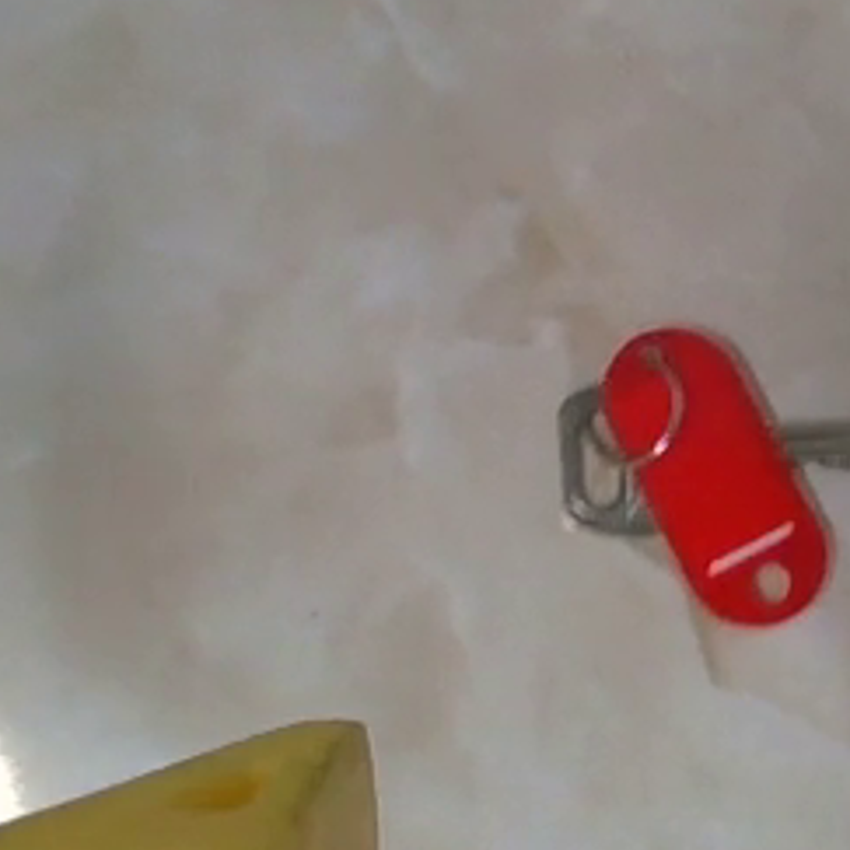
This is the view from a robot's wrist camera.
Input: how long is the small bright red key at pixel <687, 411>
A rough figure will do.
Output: 2 inches
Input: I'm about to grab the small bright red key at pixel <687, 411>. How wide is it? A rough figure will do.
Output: 1 inch
